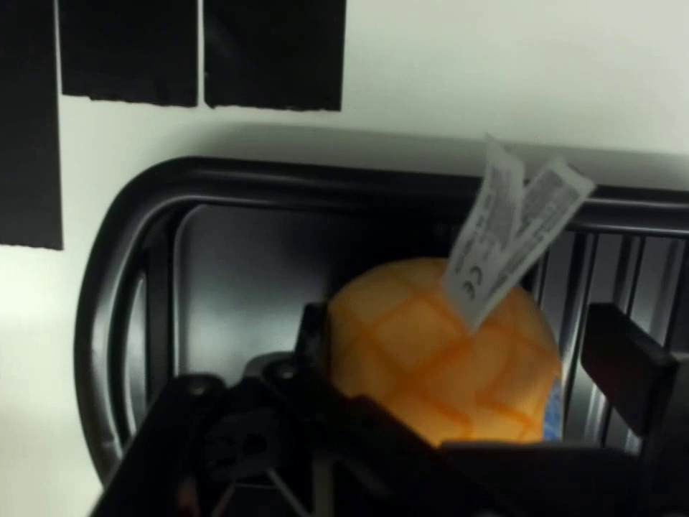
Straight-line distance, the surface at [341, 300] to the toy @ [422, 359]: 3.6 cm.
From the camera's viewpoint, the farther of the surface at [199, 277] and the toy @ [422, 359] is the surface at [199, 277].
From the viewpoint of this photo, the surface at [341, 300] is 16.9 cm away.
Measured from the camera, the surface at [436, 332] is 15.1 cm away.
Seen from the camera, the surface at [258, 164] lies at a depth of 17.6 cm.
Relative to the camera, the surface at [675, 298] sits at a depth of 19.9 cm.
